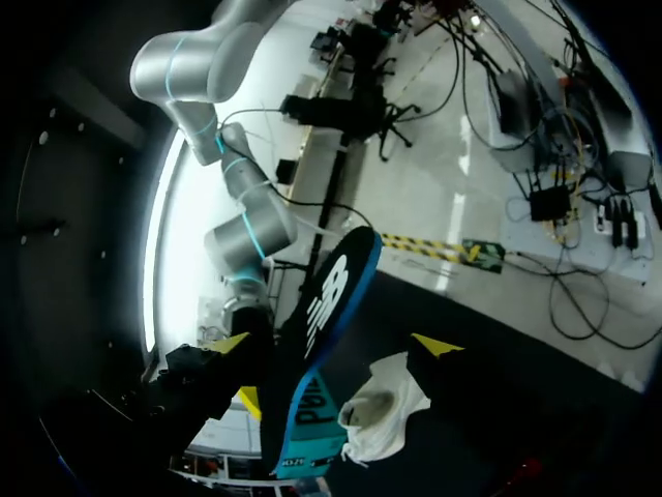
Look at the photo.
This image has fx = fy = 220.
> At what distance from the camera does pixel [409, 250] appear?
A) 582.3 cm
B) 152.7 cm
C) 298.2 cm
B
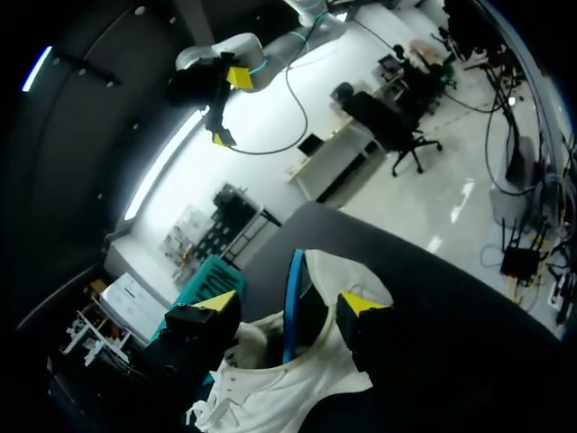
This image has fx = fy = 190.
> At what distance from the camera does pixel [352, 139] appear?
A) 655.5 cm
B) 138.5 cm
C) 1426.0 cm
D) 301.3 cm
D
